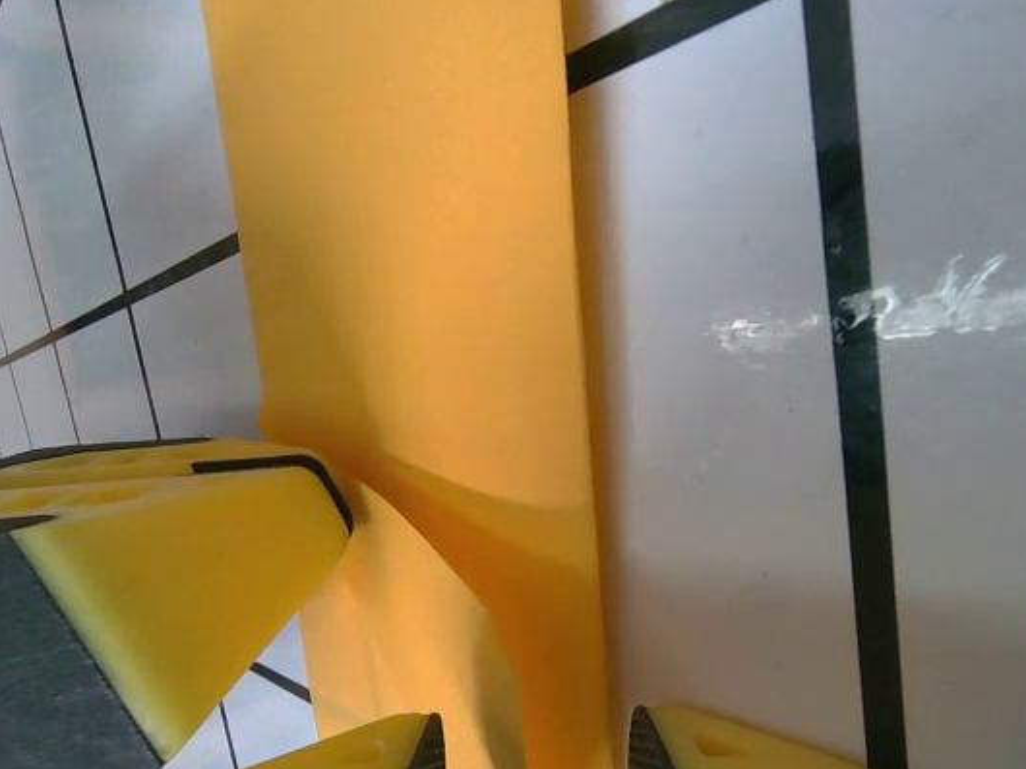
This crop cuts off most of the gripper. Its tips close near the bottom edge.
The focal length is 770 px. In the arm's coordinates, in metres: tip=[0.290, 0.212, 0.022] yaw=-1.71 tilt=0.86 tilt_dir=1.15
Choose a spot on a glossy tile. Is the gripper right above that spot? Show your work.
Glossy tile: at (701, 254)
Where the gripper would land: (600, 714)
Error right in the picture ≈ 0.013 m
Error up in the picture ≈ 0.057 m
Picture right, in the arm's axes = (cos(yaw), sin(yaw)) = (cos(-1.71), sin(-1.71)) = (-0.139, -0.990)
Picture up, in the arm's axes = (-sin(yaw), cos(yaw)) = (0.990, -0.139)
Move = error right * picture right + error up * picture up = 0.013 * (-0.139, -0.990) + 0.057 * (0.990, -0.139) = (0.055, -0.021) m
Goal = tip + move = (0.290, 0.212) + (0.055, -0.021) = (0.345, 0.191) m
Distance to move = sqrt(0.055^2 + (-0.021)^2) = 0.059 m
Lined up (within 0.02 m)? 0.059 >= 0.02, so no
